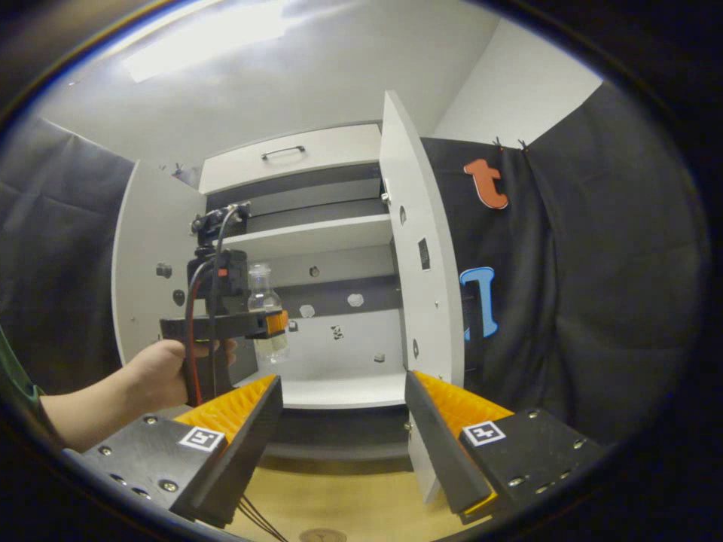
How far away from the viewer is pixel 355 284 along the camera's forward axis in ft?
2.525

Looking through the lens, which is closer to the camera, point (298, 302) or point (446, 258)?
point (446, 258)

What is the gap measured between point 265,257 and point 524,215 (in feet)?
3.600

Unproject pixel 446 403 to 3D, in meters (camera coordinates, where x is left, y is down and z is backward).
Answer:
(-0.046, 0.077, -0.102)

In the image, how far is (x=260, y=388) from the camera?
11.6 centimetres

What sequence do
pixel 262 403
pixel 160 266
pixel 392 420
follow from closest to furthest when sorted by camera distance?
pixel 262 403, pixel 160 266, pixel 392 420

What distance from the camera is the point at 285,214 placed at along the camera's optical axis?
0.811m

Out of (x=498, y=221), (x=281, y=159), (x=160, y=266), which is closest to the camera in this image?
(x=160, y=266)

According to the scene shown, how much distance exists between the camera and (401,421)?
0.695 meters

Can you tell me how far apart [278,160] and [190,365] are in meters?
0.569

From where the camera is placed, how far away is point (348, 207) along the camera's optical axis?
0.808 m

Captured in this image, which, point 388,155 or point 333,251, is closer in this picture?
point 388,155

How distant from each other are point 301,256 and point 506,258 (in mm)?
801

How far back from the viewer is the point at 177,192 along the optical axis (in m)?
0.402

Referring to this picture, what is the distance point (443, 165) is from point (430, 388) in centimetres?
105.5

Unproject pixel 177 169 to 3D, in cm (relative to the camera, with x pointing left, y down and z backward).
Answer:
(90.1, -59.2, -84.2)

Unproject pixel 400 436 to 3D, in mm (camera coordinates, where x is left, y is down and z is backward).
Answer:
(-144, 610, -610)

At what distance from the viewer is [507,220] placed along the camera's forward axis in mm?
887

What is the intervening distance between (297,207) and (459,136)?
1.804 meters

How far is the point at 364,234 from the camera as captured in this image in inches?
24.68

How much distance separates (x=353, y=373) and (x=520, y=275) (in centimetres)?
78.7

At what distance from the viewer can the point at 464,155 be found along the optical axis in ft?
3.088
